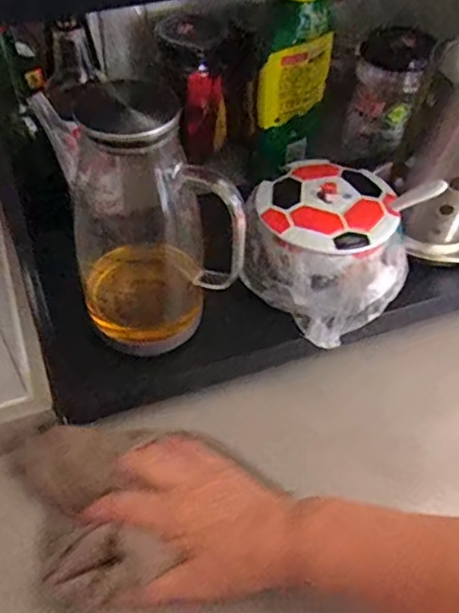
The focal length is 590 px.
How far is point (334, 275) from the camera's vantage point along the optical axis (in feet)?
1.622

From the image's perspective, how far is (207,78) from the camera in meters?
0.701

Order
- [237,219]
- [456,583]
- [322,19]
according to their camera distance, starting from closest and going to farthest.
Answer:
[456,583], [237,219], [322,19]

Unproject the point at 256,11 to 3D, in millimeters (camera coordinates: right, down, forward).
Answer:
(28, -308, 633)

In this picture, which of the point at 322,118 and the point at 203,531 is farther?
the point at 322,118

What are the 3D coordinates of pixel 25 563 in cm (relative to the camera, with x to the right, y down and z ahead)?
(-16.7, 21.0, 47.2)

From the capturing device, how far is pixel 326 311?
0.505 meters

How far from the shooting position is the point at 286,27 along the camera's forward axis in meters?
0.636

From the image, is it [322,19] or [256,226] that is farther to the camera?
[322,19]

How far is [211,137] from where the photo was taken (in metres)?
0.747

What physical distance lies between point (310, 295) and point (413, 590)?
0.241 meters

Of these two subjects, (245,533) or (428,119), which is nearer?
(245,533)

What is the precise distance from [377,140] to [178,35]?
0.266 metres

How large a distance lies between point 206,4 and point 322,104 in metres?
0.192

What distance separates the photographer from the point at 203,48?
0.676 m

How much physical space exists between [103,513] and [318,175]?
1.116ft

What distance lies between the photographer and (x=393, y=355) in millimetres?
724

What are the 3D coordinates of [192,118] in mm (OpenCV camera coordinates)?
(-45, -229, 734)

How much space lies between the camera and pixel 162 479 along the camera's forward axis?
1.451 ft

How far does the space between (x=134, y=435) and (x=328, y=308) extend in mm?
196

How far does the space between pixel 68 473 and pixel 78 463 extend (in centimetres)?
1.1

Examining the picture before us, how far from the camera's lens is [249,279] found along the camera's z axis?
0.542 metres

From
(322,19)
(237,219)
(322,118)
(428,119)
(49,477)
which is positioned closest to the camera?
(237,219)
